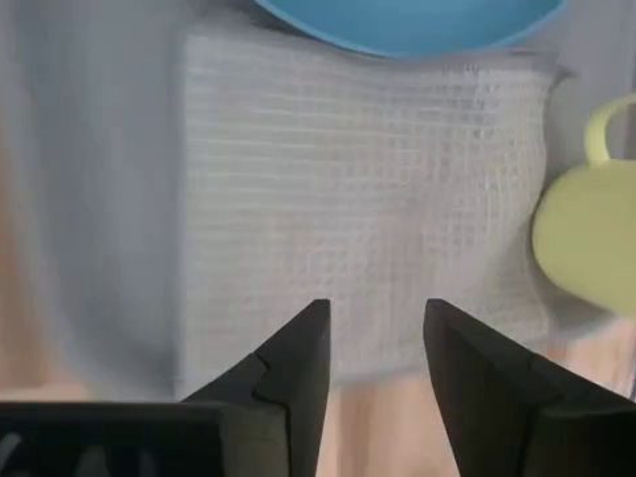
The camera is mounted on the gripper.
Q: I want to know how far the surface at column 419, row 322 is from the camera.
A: About 235 millimeters.
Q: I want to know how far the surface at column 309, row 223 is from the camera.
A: About 214 millimeters.
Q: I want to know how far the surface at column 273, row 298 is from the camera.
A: About 209 millimeters.
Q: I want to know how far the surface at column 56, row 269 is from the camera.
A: About 185 millimeters.
